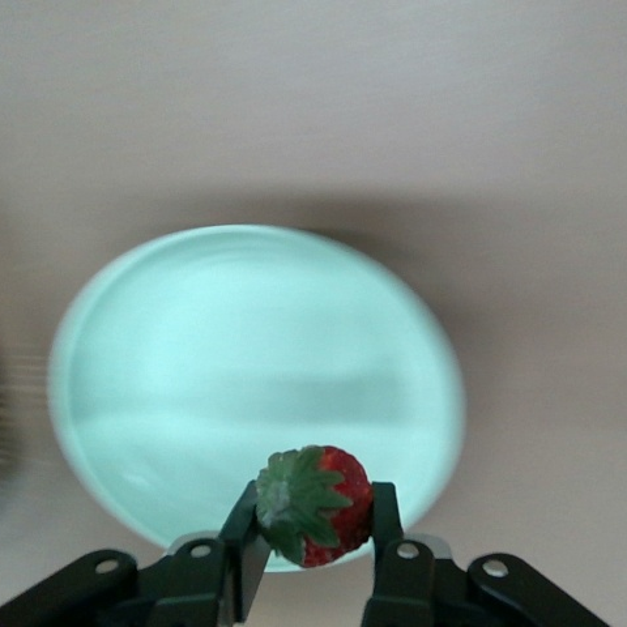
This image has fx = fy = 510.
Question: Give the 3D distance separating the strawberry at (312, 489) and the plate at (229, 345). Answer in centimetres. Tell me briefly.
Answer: I'd say 14.1 cm.

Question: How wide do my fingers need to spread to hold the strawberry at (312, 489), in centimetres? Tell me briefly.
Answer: Around 3.1 cm across.

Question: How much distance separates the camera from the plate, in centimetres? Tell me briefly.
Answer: Estimated at 26.0 cm.

